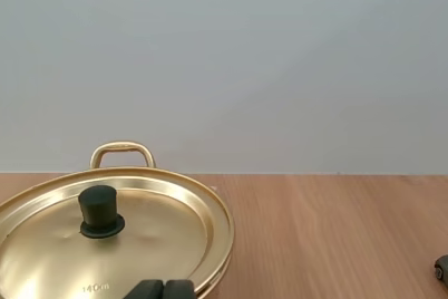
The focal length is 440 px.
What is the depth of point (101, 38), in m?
0.432
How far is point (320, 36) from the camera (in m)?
0.425
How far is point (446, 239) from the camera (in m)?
0.389
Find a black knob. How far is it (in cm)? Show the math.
Pixel: (101, 210)
Edges: (99, 185), (103, 237)
Span in pixels = sqrt((103 - 99)^2 + (237 - 185)^2) = 52 px
True span: about 3.2 cm
Distance = focal length * true span / span in pixels = 440 * 3.2 / 52 = 27.1 cm
